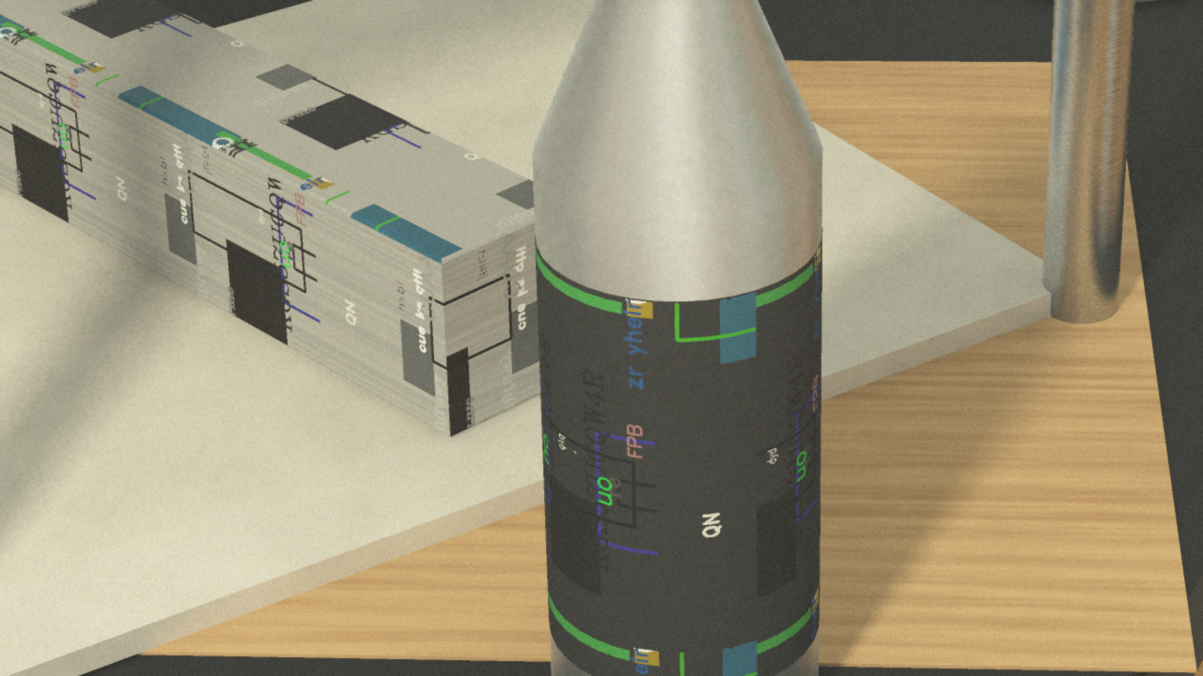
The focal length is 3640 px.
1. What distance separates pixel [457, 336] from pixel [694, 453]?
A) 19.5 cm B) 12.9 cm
B
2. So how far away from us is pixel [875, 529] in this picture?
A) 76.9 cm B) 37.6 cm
A
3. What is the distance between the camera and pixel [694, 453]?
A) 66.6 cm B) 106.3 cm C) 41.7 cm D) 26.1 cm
A
